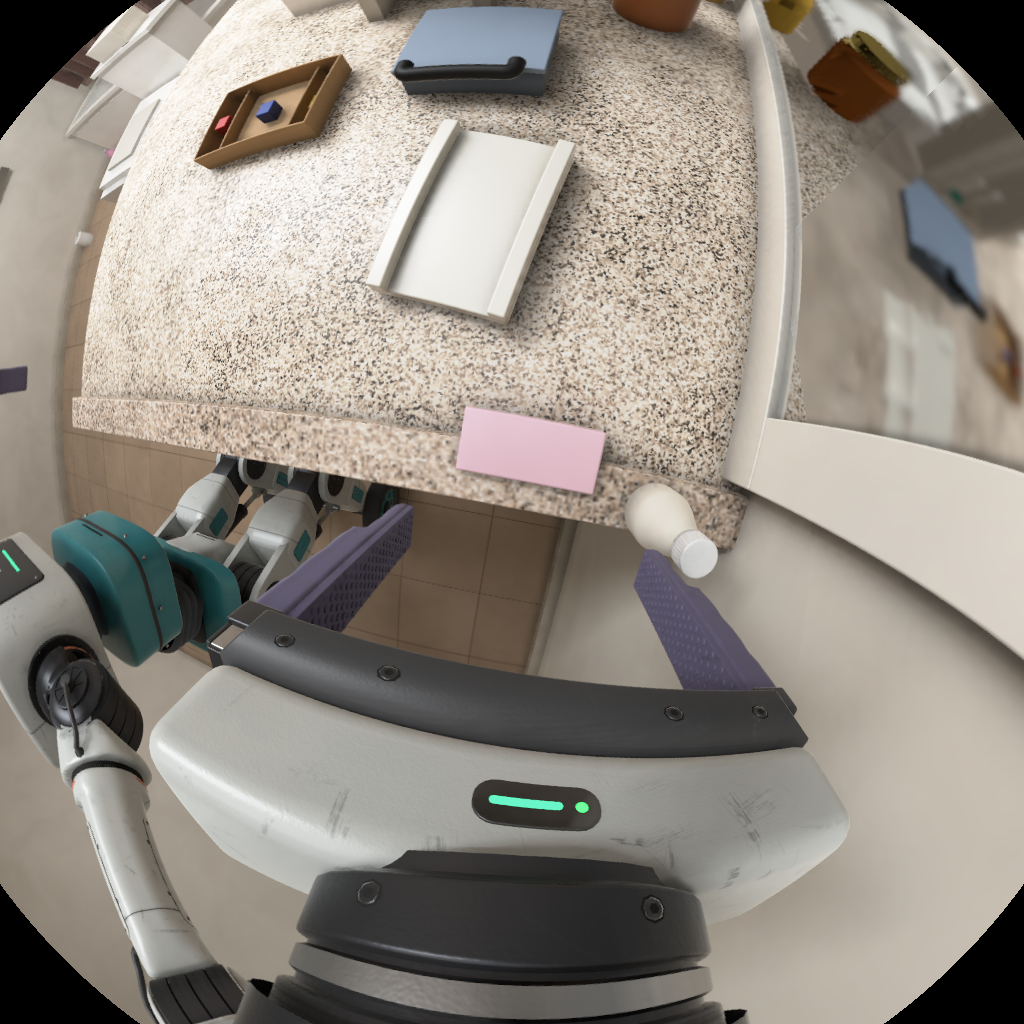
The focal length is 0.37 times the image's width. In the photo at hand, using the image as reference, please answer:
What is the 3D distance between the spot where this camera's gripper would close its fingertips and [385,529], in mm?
79

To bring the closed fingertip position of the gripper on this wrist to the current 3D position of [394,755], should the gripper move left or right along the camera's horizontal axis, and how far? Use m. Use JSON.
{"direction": "left", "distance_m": 0.026}

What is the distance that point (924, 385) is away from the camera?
10.1 cm

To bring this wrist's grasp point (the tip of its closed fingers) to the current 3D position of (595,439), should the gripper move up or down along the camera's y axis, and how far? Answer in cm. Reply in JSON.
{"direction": "up", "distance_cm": 7.5}

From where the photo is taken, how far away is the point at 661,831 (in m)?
0.039

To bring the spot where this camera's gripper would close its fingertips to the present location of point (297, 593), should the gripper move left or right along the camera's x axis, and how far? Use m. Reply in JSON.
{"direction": "left", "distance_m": 0.073}

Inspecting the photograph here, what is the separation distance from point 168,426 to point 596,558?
2.703 feet

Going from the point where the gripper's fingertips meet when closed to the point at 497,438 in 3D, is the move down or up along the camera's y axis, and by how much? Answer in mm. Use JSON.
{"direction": "up", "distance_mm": 76}

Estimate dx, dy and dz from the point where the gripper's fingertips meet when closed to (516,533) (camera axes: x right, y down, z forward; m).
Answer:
(0.007, 0.053, 1.083)

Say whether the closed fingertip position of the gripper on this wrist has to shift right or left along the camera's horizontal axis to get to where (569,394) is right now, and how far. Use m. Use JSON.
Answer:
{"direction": "right", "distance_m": 0.039}

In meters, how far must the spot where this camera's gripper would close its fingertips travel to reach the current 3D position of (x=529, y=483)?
0.104

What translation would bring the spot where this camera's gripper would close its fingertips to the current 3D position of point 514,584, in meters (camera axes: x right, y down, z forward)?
(0.001, 0.239, 1.138)

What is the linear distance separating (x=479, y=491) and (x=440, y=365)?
11.1 centimetres

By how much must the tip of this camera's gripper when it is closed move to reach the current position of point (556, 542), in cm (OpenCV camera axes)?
(14.3, 8.4, 108.4)

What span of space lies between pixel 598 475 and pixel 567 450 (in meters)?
0.034

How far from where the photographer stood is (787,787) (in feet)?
0.145

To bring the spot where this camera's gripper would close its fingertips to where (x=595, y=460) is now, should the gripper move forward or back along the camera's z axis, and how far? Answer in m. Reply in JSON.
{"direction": "forward", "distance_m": 0.079}

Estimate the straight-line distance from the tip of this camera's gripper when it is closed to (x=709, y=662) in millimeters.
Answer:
117

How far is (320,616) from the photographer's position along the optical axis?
0.349 ft

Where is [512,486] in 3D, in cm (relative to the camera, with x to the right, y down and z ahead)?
(0.0, -2.0, 30.4)
